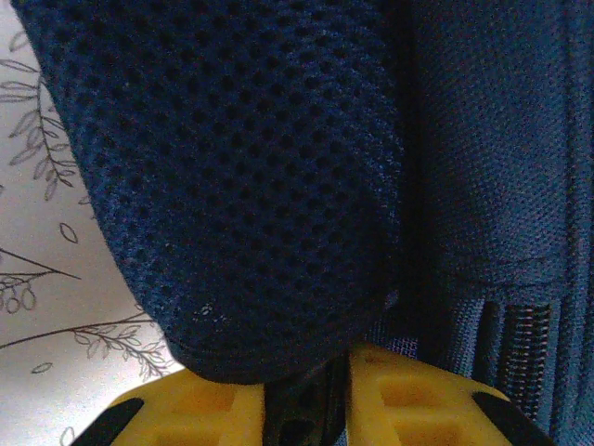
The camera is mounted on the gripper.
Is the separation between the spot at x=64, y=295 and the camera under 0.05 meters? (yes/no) no
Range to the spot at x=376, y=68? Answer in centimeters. 6.7
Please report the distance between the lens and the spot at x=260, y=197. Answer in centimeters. 6.6
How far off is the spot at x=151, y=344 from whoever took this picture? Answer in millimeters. 105
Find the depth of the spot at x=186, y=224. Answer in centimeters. 6.6
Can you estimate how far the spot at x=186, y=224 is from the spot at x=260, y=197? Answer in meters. 0.014
